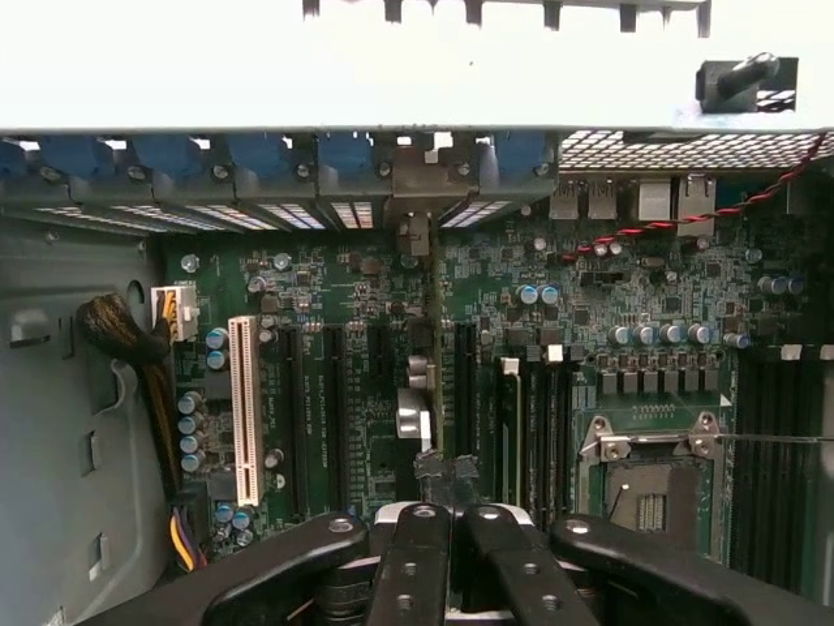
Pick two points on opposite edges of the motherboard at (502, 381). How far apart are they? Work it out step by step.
Real span ≈ 27.7 cm
Edges: (177, 380), (740, 383)
Span in pixels = √((740 − 177)² + (383 − 380)²) = 563 px
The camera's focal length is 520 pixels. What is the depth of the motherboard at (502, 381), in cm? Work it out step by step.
Depth = focal length × real span / span in pixels = 520 × 27.7 / 563 = 25.6 cm
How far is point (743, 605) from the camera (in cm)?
7.5
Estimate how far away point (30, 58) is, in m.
0.09
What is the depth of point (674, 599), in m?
0.08
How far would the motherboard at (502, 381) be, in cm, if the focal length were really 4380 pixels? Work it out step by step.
Depth = focal length × real span / span in pixels = 4380 × 27.7 / 563 = 215.5 cm
